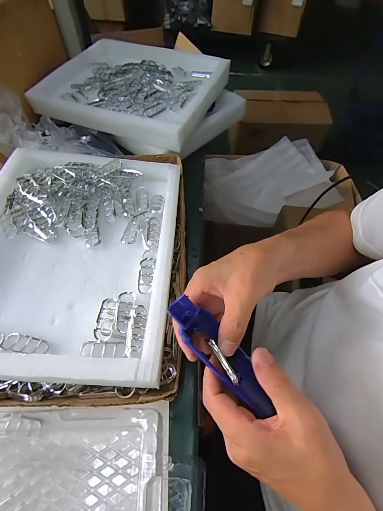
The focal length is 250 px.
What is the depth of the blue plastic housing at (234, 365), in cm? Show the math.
Endpoints: (174, 301), (275, 415)
Actual size ≈ 14.9 cm
Apparent size = sqrt((275 - 174)^2 + (415 - 301)^2) = 152 px
Depth = focal length * actual size / apparent size = 250 * 14.9 / 152 = 24.5 cm
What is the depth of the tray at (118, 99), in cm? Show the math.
Endpoints: (26, 96), (229, 61)
Actual size ≈ 46.6 cm
Apparent size = sqrt((229 - 26)^2 + (96 - 61)^2) = 206 px
Depth = focal length * actual size / apparent size = 250 * 46.6 / 206 = 56.6 cm
